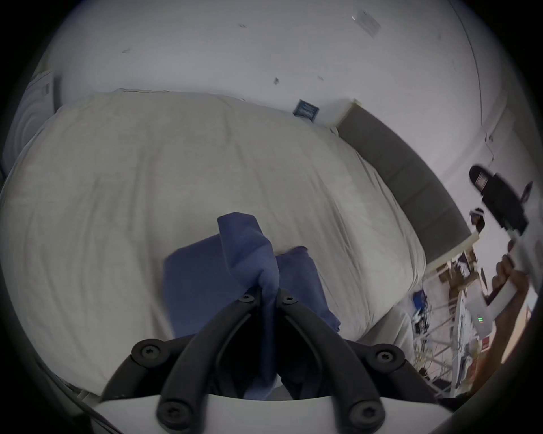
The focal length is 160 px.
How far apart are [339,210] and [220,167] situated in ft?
1.168

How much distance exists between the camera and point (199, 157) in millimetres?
345

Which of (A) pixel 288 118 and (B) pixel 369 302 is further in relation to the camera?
(A) pixel 288 118

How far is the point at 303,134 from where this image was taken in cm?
72.2

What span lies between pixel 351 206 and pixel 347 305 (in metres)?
0.331

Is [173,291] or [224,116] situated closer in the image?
[173,291]

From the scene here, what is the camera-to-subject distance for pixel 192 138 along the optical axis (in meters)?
0.376

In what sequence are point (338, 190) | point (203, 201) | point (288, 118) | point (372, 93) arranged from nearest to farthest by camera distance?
1. point (203, 201)
2. point (338, 190)
3. point (288, 118)
4. point (372, 93)

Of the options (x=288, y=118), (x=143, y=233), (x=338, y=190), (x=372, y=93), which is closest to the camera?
(x=143, y=233)

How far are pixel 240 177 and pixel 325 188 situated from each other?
27.7 centimetres

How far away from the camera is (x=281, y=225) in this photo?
1.106ft

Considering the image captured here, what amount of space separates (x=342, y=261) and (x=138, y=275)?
409mm

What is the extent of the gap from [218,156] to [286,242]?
26.6cm

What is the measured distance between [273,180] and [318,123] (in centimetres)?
104.8

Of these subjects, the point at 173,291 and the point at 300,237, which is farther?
the point at 300,237

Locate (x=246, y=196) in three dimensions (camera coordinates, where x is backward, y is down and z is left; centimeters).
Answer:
(-33.8, -4.5, 5.5)

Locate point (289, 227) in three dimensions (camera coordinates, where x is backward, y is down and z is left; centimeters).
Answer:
(-34.2, 2.1, -3.8)

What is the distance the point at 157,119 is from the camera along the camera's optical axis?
1.224 ft

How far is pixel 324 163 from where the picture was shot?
602mm

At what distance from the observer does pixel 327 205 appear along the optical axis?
1.478ft

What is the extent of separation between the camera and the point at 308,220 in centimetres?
38.1

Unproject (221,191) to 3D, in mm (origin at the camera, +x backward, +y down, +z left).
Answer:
(-316, -53, 104)

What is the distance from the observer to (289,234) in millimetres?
332
